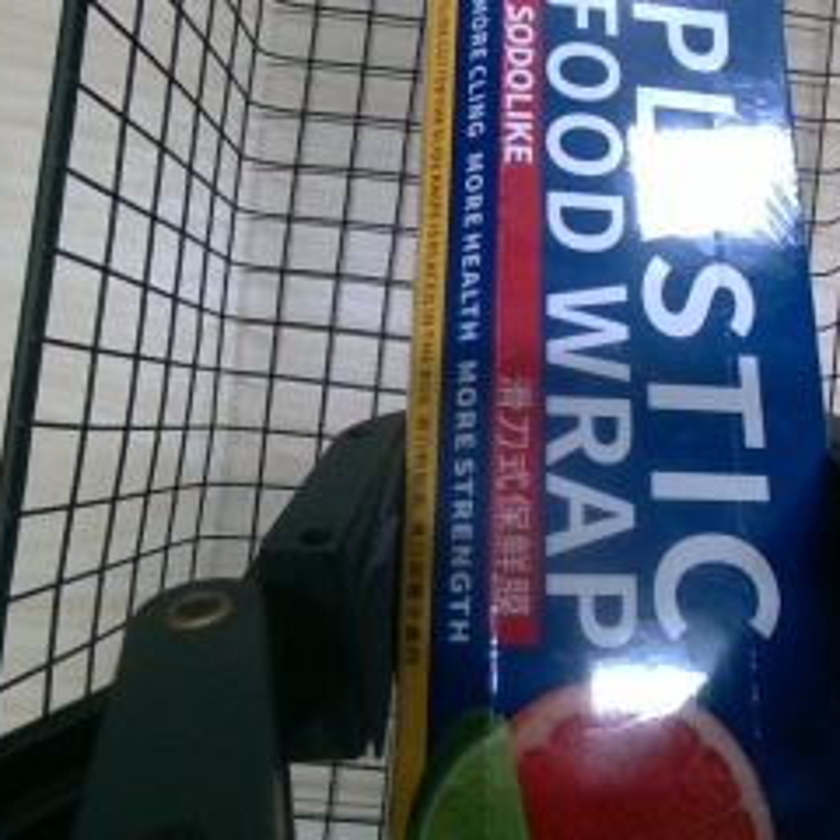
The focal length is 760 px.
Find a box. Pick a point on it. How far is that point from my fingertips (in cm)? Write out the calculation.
Where the fingertips would meet: at (597, 470), depth ≈ 11.4 cm
Box: at (628, 698), depth ≈ 7.0 cm
Forward = object depth − fingertip depth = 7.0 − 11.4 = -4.4 cm
Right of the fingertips ≈ -0.1 cm
Down from the fingertips ≈ 1.8 cm
Distance = √(forward² + right² + down²) = √((-4.4)² + (-0.1)² + 1.8²) = 4.8 cm
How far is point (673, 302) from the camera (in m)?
0.082
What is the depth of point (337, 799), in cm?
18.5
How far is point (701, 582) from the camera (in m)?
0.074
